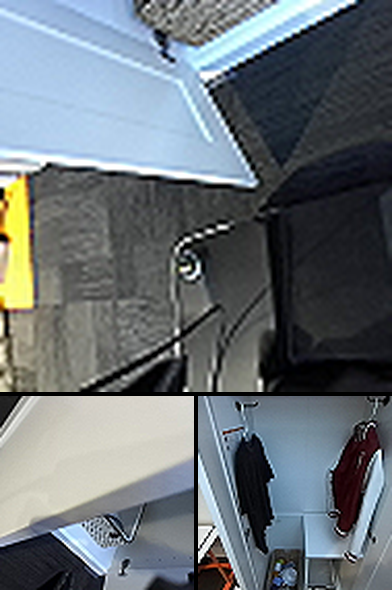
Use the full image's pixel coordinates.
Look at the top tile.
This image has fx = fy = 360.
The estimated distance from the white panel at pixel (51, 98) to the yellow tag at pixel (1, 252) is 149.1 centimetres.
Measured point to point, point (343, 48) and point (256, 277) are 55.6 centimetres apart.
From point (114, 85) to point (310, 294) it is 52.1 centimetres.
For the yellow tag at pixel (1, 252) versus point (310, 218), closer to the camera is point (310, 218).
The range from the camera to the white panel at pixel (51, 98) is 58.8 centimetres.
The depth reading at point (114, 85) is 72.0 centimetres.
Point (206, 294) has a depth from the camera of 67.1 centimetres.
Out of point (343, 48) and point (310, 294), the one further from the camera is point (343, 48).
